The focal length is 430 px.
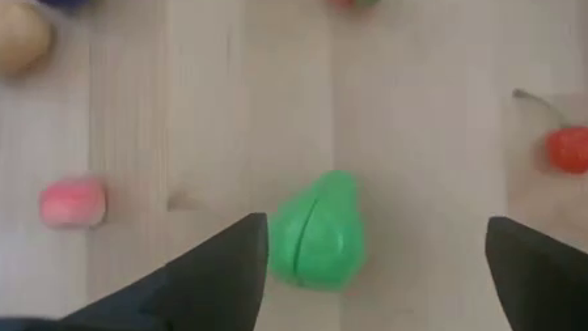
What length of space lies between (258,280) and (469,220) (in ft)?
0.533

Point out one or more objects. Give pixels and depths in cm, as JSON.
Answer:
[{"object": "cherry", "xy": [572, 147], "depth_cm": 20.3}]

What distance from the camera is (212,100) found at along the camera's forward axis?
0.250 metres

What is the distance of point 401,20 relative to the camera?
0.239m

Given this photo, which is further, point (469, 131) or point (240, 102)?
point (240, 102)

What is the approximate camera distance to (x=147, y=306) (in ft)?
0.207

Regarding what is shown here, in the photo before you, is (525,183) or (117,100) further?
(117,100)

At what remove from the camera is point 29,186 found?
0.852 feet

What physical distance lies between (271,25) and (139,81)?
0.272 feet

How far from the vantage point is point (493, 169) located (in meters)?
0.223

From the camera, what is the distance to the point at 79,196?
0.755 feet

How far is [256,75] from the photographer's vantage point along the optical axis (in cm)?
24.7

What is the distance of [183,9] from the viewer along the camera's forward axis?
0.845ft

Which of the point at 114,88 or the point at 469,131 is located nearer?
the point at 469,131

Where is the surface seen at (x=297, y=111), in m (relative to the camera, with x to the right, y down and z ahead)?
(0.003, -0.030, 0.242)

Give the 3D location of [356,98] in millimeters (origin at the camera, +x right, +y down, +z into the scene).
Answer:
(36, -37, 238)

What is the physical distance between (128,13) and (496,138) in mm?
224

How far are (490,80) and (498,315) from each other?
0.422 ft
